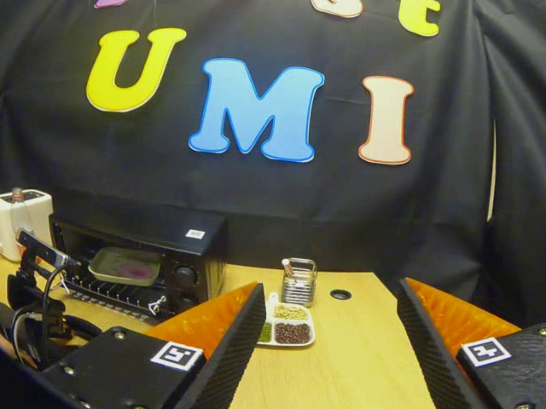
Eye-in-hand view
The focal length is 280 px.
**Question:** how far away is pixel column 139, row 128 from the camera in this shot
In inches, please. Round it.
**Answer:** 28

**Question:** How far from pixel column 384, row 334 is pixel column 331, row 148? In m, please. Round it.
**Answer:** 0.54

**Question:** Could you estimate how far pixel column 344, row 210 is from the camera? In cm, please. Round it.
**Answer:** 74

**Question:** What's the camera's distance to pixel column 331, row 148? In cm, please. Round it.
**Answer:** 71

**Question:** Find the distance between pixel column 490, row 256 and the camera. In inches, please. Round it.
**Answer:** 27

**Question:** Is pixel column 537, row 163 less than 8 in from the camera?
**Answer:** no

